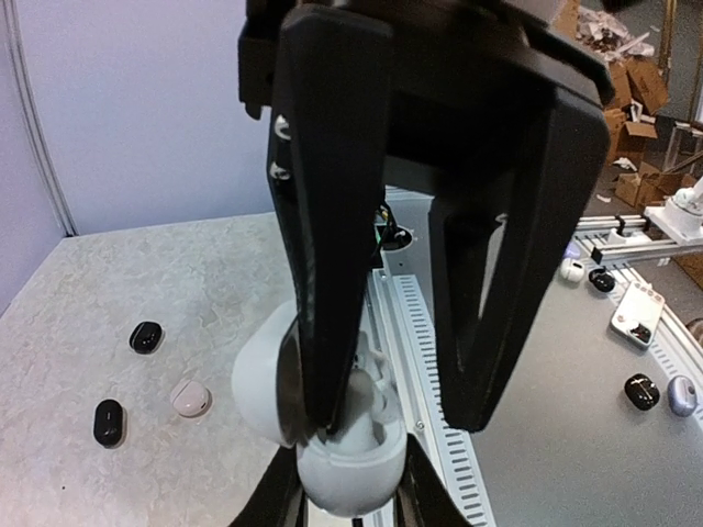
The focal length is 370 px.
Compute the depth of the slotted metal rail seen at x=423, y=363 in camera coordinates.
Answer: 46.2cm
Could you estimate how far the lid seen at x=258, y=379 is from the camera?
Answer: 7.0cm
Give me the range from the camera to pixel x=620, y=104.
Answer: 319.3cm
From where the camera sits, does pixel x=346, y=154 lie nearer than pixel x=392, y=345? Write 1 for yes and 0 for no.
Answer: 1
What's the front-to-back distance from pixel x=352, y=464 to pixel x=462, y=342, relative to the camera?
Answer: 2.3cm
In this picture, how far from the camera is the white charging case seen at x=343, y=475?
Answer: 6.3cm
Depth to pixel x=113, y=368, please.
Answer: 45.8cm
